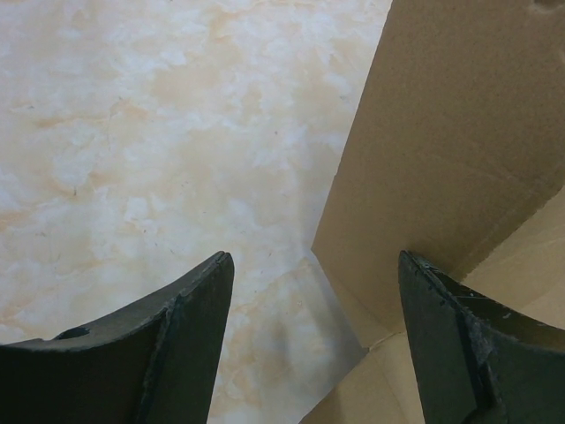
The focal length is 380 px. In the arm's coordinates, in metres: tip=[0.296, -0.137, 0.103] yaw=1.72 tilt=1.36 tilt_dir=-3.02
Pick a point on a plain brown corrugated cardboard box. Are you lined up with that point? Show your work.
Plain brown corrugated cardboard box: at (516, 146)
Where the gripper would land if lowered straight down: (296, 313)
Gap right in the picture ≈ 0.044 m
Gap up in the picture ≈ 0.009 m
Picture right, in the arm's axes = (cos(yaw), sin(yaw)) = (cos(1.72), sin(1.72)) = (-0.149, 0.989)
Picture up, in the arm's axes = (-sin(yaw), cos(yaw)) = (-0.989, -0.149)
Move = gap right × picture right + gap up × picture up = 0.044 × (-0.149, 0.989) + 0.009 × (-0.989, -0.149) = (-0.015, 0.042) m
Goal = tip + move = (0.296, -0.137) + (-0.015, 0.042) = (0.281, -0.095) m
Distance to move = √((-0.015)² + 0.042²) = 0.045 m
Lined up (within 0.02 m)? 0.045 ≥ 0.02, so no
